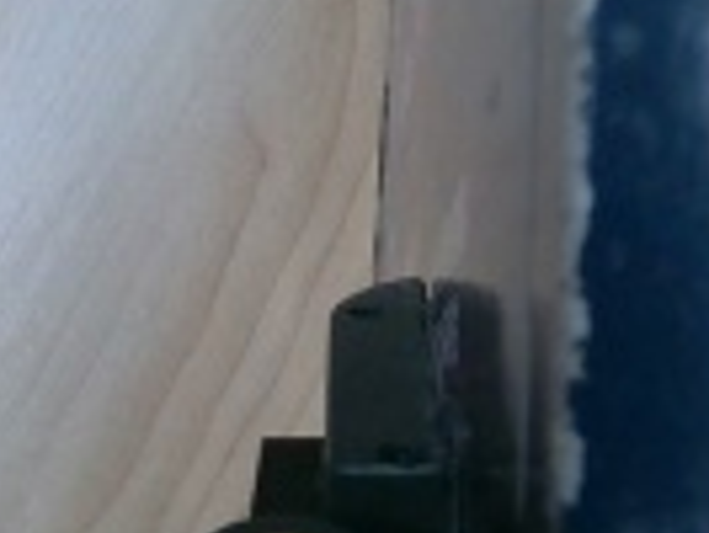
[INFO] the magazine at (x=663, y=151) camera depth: 0.041 metres
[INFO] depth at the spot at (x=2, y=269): 0.275 metres
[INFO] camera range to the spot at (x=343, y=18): 0.297 metres
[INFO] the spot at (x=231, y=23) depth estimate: 0.294 metres
